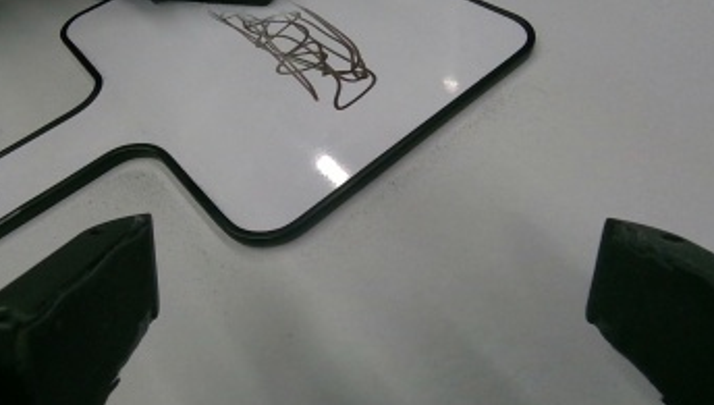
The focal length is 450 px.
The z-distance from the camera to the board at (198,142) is 180 mm.
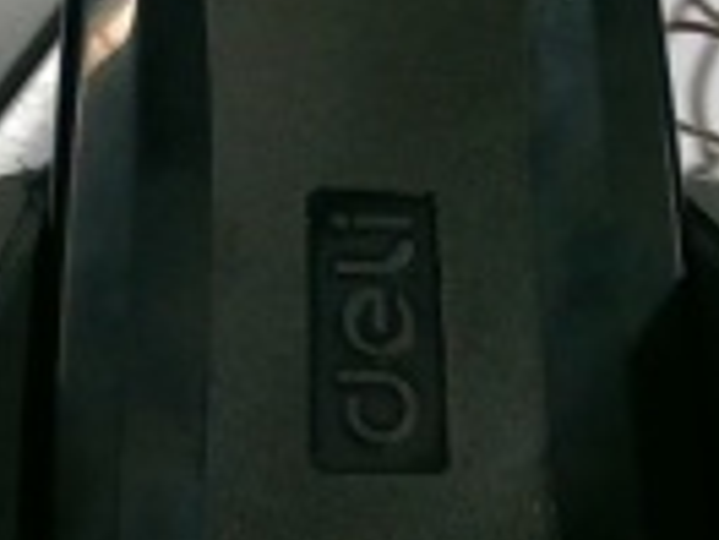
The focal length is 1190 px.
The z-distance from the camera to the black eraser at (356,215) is 81 mm.
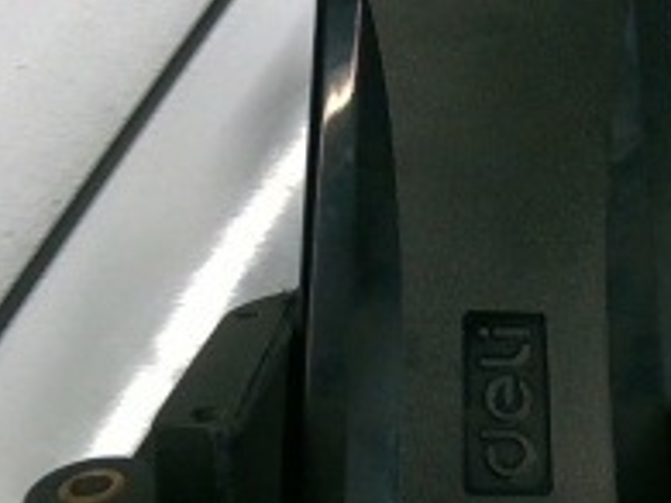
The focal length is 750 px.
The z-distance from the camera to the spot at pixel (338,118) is 88 mm.
